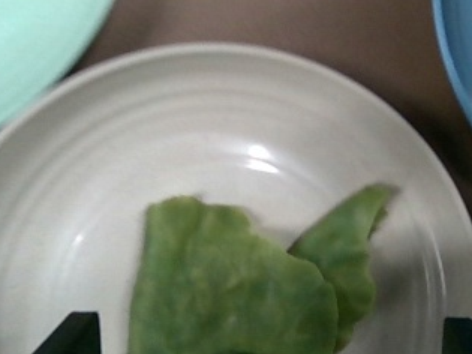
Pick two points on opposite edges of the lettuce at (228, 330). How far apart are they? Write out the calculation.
Physical size ≈ 7.8 cm
Edges: (130, 321), (346, 341)
Apparent size = sqrt((346 - 130)^2 + (341 - 321)^2) = 217 px
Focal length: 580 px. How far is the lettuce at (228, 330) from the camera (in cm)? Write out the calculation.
Depth = focal length * physical size / apparent size = 580 * 7.8 / 217 = 20.8 cm
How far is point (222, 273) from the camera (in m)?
0.205
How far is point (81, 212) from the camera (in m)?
0.210
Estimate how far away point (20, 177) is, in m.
0.197
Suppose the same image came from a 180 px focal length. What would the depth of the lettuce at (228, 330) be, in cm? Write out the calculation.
Depth = focal length * physical size / apparent size = 180 * 7.8 / 217 = 6.5 cm
